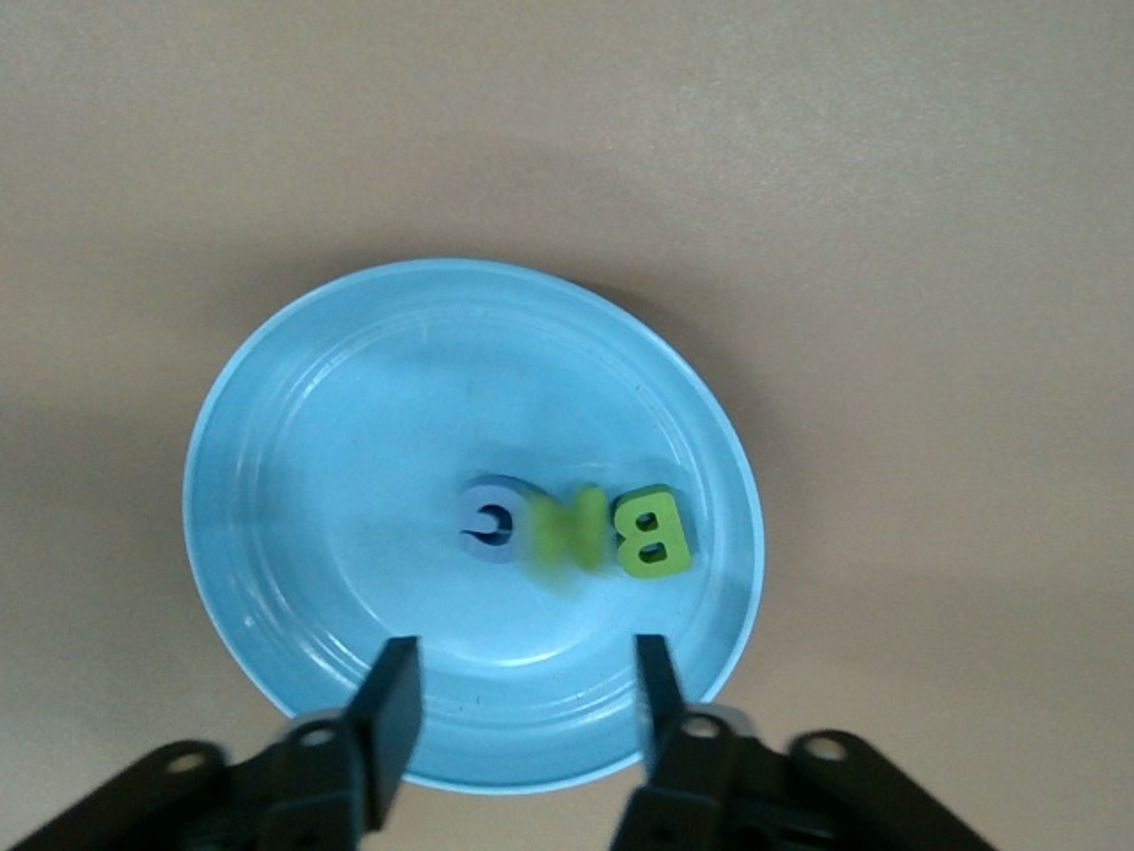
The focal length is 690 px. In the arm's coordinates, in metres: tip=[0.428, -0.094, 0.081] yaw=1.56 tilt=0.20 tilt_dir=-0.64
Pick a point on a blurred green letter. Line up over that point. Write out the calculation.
Blurred green letter: pixel (567, 534)
Spot straight below the gripper: (566, 531)
Gap right in the picture: about 0.000 m
Gap up in the picture: about -0.002 m
Picture right, in the arm's axes = (cos(yaw), sin(yaw)) = (cos(1.56), sin(1.56)) = (0.011, 1.000)
Picture up, in the arm's axes = (-sin(yaw), cos(yaw)) = (-1.000, 0.011)
Move = gap right * picture right + gap up * picture up = 0.000 * (0.011, 1.000) + (-0.002) * (-1.000, 0.011) = (0.002, 0.000) m
Goal = tip + move = (0.428, -0.094) + (0.002, 0.000) = (0.430, -0.094) m
Distance to move = sqrt(0.002^2 + 0.000^2) = 0.002 m
Lined up before the move (within 0.02 m)? 0.002 < 0.02, so yes
